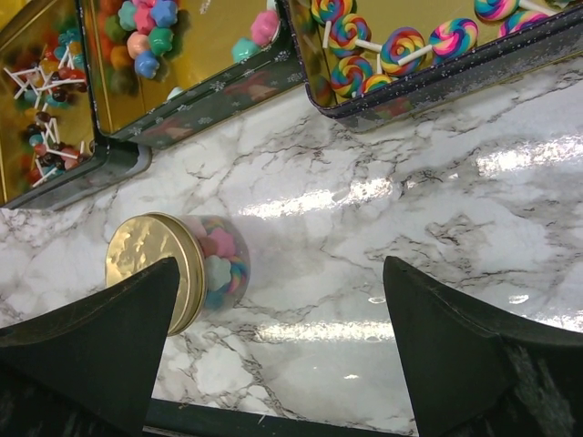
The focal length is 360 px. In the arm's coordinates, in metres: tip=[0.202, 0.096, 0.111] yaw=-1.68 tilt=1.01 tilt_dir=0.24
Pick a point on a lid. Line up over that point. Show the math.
Lid: at (148, 238)
Where the gripper would land: (356, 255)
Error right in the image ~ -0.116 m
Error up in the image ~ 0.012 m
Image right, in the arm's axes = (cos(yaw), sin(yaw)) = (cos(-1.68), sin(-1.68)) = (-0.109, -0.994)
Image up, in the arm's axes = (-sin(yaw), cos(yaw)) = (0.994, -0.109)
Move = error right * image right + error up * image up = -0.116 * (-0.109, -0.994) + 0.012 * (0.994, -0.109) = (0.025, 0.114) m
New position = tip + move = (0.202, 0.096) + (0.025, 0.114) = (0.227, 0.210) m
Length of the move = sqrt(0.025**2 + 0.114**2) = 0.117 m
Lined up already (within 0.02 m)? 0.117 >= 0.02, so no
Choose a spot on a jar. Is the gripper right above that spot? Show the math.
Jar: at (207, 246)
Where the gripper would land: (356, 255)
Error right in the image ~ -0.088 m
Error up in the image ~ 0.007 m
Image right, in the arm's axes = (cos(yaw), sin(yaw)) = (cos(-1.68), sin(-1.68)) = (-0.109, -0.994)
Image up, in the arm's axes = (-sin(yaw), cos(yaw)) = (0.994, -0.109)
Move = error right * image right + error up * image up = -0.088 * (-0.109, -0.994) + 0.007 * (0.994, -0.109) = (0.017, 0.087) m
New position = tip + move = (0.202, 0.096) + (0.017, 0.087) = (0.219, 0.183) m
Length of the move = sqrt(0.017**2 + 0.087**2) = 0.089 m
Lined up (within 0.02 m)? 0.089 >= 0.02, so no
